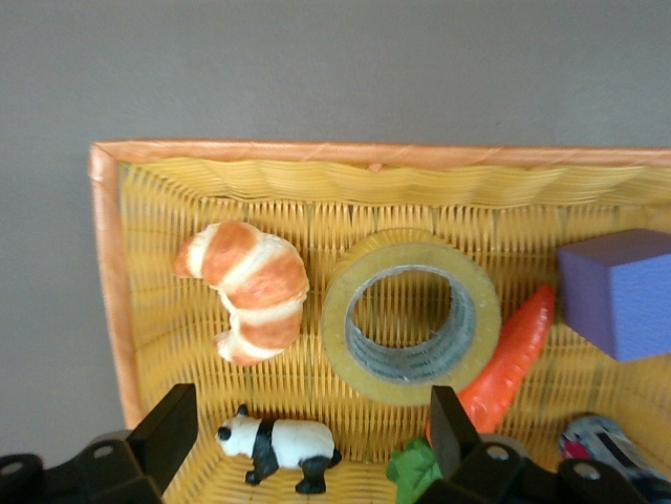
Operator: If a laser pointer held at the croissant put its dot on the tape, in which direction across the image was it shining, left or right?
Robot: Right.
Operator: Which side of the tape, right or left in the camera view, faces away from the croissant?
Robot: Right.
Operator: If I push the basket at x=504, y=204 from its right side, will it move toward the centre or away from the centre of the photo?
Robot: Toward the centre.
